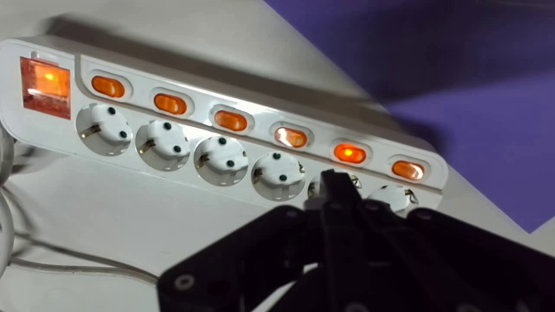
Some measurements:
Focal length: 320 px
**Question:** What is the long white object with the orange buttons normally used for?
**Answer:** Powering several electrical devices

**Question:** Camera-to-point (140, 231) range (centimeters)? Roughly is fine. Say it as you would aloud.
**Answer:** thirty-one centimetres

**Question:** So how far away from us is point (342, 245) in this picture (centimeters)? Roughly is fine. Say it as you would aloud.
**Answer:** ten centimetres

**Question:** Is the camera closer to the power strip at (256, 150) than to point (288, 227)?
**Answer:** no

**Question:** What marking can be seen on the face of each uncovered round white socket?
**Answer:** Each one has a pair of small dark holes.

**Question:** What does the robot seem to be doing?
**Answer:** It seems to be reaching toward the power strip, perhaps to operate one of its switches.

